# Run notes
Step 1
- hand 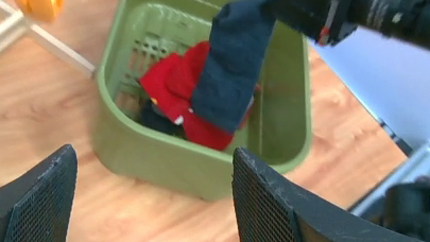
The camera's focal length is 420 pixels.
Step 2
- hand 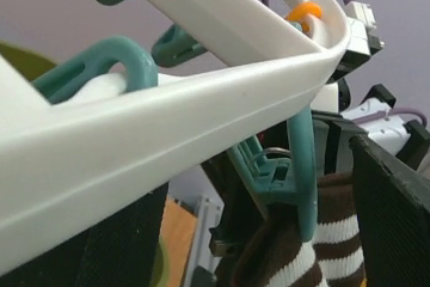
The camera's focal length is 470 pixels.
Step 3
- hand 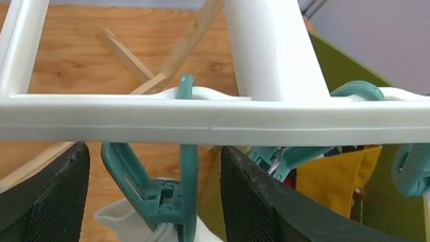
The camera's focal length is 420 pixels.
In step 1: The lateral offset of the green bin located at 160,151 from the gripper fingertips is 0.5 cm to the right.
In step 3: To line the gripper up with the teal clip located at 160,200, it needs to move 0.3 cm to the right.
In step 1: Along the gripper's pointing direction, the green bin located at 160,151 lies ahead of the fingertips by 18.4 cm.
